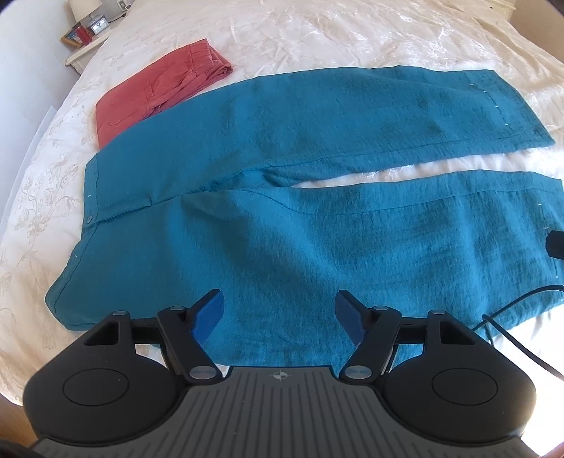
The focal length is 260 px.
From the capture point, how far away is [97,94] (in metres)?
0.50

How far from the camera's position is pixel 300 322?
261 mm

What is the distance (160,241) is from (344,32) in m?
0.56

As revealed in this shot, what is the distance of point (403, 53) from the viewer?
39.2 cm

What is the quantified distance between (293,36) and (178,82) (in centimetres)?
26.7

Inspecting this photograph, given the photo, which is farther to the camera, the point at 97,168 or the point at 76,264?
the point at 97,168

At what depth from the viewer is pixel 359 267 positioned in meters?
0.27

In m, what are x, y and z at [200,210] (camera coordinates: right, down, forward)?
(-0.096, -0.031, 0.303)

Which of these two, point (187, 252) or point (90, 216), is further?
point (90, 216)

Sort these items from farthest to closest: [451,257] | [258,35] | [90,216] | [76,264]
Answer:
[258,35]
[90,216]
[76,264]
[451,257]

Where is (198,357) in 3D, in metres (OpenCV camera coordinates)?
(-0.024, 0.035, 0.067)

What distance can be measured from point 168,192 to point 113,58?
2.243 feet

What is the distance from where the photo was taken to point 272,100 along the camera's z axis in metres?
0.37

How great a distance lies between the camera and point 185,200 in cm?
31.3

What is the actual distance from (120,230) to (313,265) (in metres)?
0.28

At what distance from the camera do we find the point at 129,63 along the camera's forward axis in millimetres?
528

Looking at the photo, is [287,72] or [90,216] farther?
[287,72]

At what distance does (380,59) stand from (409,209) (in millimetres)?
327

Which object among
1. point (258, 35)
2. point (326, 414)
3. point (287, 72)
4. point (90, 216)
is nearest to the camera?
point (326, 414)

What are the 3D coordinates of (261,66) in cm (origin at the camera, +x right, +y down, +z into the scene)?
(-3.7, -32.2, 42.2)

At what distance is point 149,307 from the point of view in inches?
11.13

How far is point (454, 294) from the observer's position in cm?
24.2

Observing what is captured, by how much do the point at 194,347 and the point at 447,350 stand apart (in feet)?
0.26
